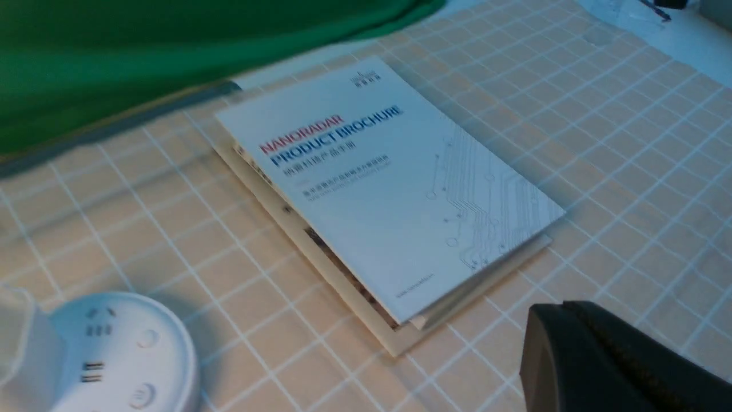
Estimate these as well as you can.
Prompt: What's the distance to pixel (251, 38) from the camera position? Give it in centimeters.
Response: ~59.4 cm

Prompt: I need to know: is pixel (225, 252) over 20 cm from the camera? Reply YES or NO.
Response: YES

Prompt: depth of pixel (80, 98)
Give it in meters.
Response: ~0.504 m

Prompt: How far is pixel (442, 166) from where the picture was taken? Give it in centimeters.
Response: ~45.3 cm

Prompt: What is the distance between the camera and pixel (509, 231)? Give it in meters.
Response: ~0.416 m

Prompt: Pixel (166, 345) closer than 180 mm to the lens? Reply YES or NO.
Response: NO

